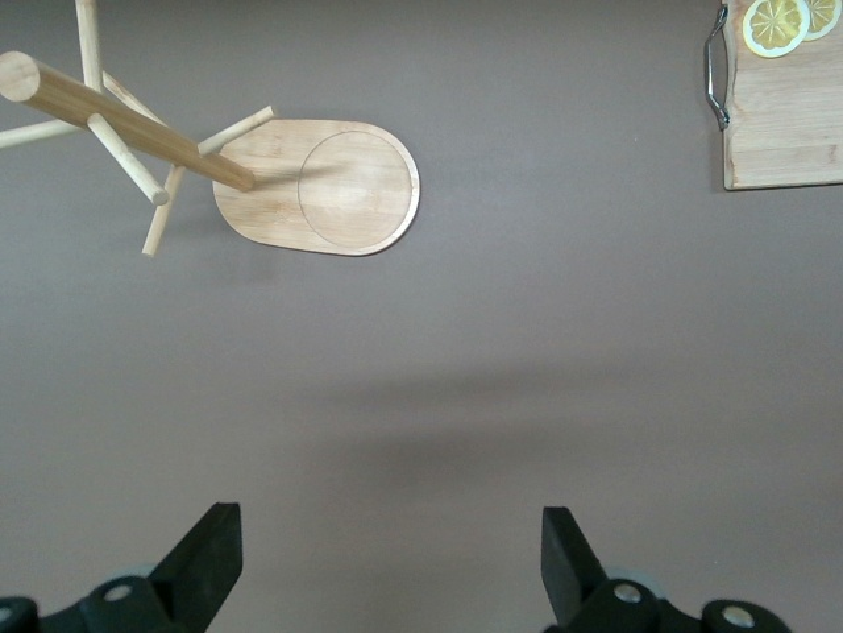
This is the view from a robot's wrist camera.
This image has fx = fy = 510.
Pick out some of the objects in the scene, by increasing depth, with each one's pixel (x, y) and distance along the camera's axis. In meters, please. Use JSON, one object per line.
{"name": "wooden cutting board", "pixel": [785, 128], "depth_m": 0.492}
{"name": "wooden mug tree", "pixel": [343, 187], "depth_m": 0.532}

